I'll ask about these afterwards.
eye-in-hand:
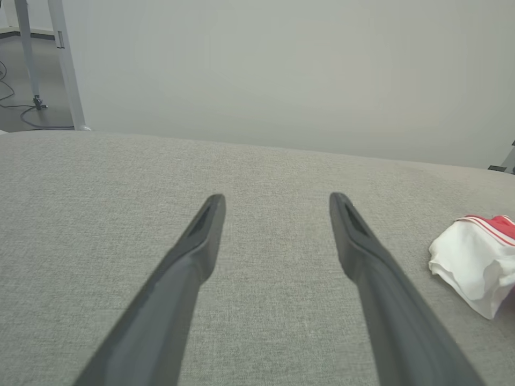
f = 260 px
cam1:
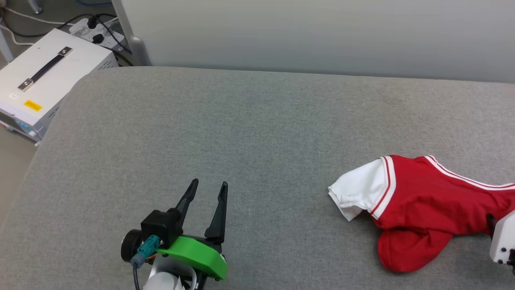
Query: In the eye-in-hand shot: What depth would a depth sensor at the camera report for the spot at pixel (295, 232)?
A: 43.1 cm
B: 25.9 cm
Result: B
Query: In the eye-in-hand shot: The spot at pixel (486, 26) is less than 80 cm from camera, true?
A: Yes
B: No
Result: A
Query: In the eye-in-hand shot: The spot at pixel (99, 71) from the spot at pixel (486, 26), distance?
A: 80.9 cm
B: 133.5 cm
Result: A
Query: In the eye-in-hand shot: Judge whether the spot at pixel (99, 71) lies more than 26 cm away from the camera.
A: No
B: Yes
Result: B
